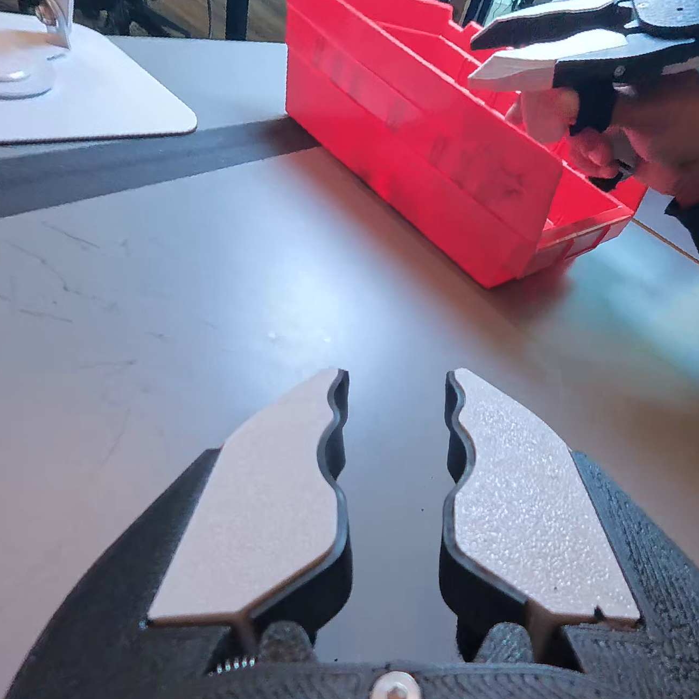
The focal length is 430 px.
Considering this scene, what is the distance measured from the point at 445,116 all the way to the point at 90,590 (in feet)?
1.067

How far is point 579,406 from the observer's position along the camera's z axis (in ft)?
0.896

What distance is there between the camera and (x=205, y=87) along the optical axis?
43.3 centimetres

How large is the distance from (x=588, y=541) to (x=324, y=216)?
1.022 feet

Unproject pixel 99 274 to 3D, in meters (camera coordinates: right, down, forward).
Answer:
(-0.123, -0.035, 0.243)

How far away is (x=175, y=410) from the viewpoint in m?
0.198

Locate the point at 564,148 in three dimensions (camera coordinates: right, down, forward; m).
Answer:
(0.218, -0.196, 0.438)

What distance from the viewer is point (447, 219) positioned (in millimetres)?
340

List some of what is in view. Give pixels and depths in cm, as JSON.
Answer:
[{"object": "bin", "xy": [413, 155], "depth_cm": 34.3}, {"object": "grey table", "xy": [77, 334], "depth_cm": 21.4}]

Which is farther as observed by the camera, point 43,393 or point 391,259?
point 391,259

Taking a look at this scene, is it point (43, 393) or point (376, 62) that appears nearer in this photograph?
point (43, 393)

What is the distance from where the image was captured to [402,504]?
19.1 cm

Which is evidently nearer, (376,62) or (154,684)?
(154,684)

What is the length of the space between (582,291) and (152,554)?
1.339 ft

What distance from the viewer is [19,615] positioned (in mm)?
135

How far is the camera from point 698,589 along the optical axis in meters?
0.056

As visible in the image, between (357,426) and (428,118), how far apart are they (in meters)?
0.228

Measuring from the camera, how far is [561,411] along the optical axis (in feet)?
0.871
